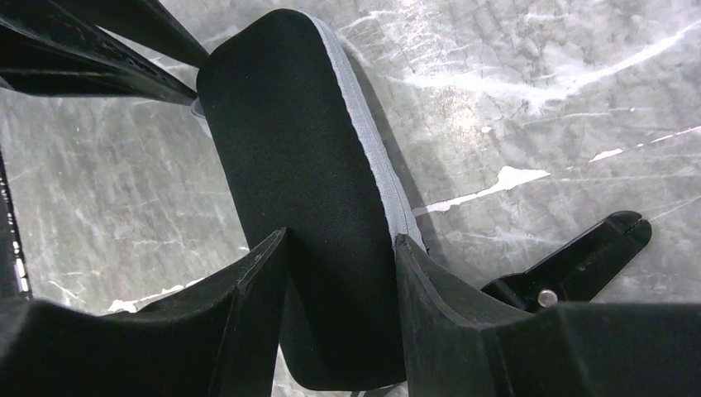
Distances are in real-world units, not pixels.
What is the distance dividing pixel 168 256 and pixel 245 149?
0.468 ft

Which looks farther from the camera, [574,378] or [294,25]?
[294,25]

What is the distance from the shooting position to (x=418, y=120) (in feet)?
0.61

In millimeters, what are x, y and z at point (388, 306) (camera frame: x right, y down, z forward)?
(12, 43, 141)

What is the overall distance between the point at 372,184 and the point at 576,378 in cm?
11.8

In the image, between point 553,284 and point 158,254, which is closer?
point 553,284

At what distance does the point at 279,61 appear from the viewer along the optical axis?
0.16 meters

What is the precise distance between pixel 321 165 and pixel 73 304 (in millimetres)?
298

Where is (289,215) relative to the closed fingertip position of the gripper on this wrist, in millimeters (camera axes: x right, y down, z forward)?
(-23, -11, 5)

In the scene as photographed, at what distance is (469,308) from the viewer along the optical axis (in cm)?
7.4

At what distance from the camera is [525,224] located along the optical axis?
0.548 ft

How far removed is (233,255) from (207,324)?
17.7 centimetres

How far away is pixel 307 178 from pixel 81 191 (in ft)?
0.83

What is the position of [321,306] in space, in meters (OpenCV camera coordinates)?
(-0.015, 0.046, 0.149)

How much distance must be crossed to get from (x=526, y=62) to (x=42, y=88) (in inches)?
9.12

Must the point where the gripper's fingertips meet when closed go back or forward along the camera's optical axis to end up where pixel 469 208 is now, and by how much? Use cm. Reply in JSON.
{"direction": "forward", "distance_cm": 2.7}

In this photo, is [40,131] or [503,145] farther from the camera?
[40,131]

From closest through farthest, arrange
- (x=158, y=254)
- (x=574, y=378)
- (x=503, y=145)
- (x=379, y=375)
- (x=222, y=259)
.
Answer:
(x=574, y=378) → (x=379, y=375) → (x=503, y=145) → (x=222, y=259) → (x=158, y=254)

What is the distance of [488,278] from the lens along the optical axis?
17.4 cm

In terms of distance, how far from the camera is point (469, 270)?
7.00 inches

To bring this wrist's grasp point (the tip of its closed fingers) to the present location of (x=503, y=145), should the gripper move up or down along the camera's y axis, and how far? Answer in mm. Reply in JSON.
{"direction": "up", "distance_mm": 43}

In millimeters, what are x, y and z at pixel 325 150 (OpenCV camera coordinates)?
(-13, -19, 149)

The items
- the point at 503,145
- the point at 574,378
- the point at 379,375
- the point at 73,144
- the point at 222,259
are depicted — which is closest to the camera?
the point at 574,378

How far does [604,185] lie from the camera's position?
0.15 meters

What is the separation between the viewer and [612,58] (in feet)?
0.50

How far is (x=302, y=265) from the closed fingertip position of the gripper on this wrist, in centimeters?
2.0

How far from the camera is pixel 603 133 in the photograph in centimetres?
15.4
